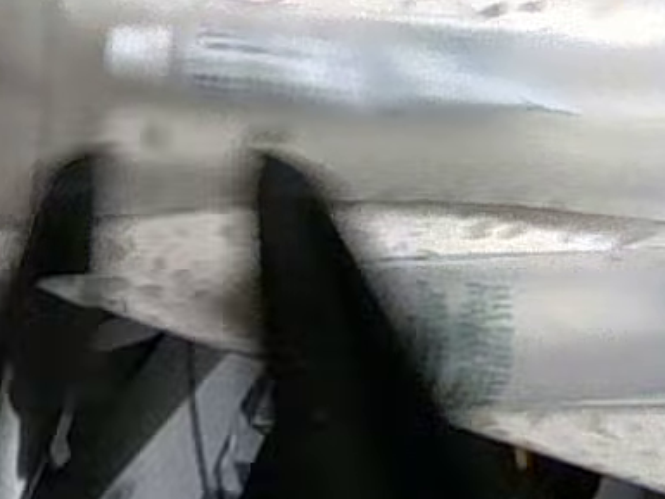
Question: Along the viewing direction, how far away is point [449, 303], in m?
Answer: From where the picture was taken, point [449, 303] is about 0.200 m away.

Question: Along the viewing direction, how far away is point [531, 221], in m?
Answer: From where the picture was taken, point [531, 221] is about 0.210 m away.

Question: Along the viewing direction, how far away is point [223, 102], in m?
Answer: From where the picture was taken, point [223, 102] is about 0.183 m away.

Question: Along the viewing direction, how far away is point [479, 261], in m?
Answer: From where the picture was taken, point [479, 261] is about 0.206 m away.

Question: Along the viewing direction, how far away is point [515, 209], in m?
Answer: From where the picture was taken, point [515, 209] is about 0.209 m away.

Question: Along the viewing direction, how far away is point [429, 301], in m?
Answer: From where the picture was taken, point [429, 301] is about 0.199 m away.

